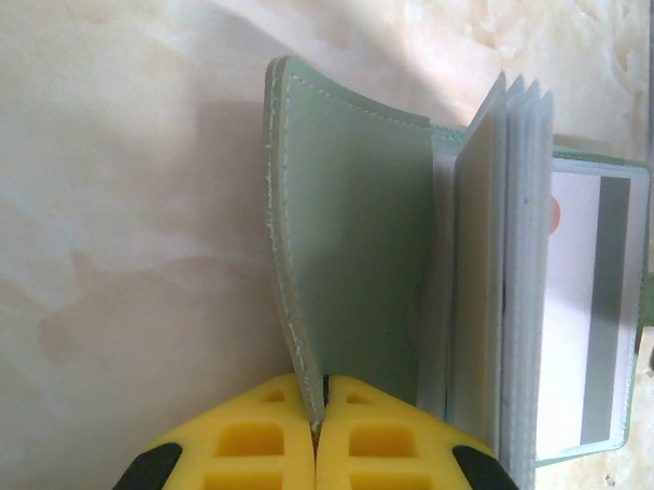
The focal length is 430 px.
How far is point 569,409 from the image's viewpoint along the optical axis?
135 millimetres

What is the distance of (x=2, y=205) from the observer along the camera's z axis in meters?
0.065

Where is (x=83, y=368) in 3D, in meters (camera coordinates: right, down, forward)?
(-0.043, 0.022, 0.074)

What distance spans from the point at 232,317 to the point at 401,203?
1.89 inches

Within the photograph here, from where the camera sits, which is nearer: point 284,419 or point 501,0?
point 284,419

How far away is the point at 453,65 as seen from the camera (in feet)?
0.393

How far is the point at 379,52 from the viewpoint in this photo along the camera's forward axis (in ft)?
0.344

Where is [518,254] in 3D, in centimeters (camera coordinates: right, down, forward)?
(3.1, 0.2, 7.0)

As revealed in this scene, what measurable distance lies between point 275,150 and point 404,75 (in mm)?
54

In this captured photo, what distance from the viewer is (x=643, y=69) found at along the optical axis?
0.184 meters

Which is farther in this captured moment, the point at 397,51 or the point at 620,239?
the point at 620,239

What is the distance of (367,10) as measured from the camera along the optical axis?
0.335ft

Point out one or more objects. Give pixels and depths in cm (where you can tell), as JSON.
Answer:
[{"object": "fanned clear sleeves", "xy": [519, 252]}, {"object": "pale green cover", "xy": [352, 220], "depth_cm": 9.2}]

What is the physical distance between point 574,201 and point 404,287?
6.3 centimetres

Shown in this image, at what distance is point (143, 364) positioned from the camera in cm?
7.9

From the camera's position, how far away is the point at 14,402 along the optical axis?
0.224 ft

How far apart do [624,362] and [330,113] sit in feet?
0.423

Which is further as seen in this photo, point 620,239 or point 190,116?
point 620,239
